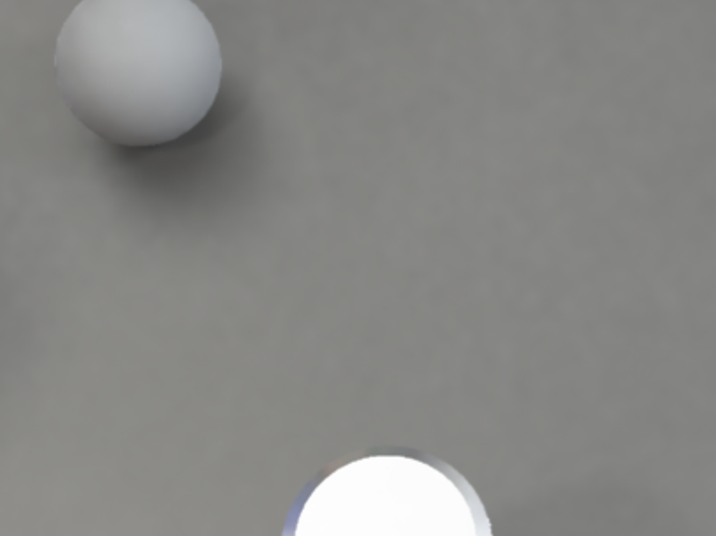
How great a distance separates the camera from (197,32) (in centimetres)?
58.9

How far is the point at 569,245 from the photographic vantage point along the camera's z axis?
0.599m

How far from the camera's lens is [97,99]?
582 millimetres

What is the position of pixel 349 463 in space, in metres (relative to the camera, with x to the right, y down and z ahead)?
(-0.002, 0.049, 0.437)

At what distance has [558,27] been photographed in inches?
24.86

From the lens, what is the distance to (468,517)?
0.429 metres

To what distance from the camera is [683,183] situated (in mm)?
605

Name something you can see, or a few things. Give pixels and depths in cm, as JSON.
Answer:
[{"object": "ball", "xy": [138, 64], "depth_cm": 57.6}]

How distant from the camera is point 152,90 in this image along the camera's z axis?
58.0 cm

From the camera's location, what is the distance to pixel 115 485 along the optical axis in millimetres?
578

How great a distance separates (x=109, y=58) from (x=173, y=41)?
0.022m

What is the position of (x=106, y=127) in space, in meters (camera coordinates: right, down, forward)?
(-0.085, -0.048, 0.591)
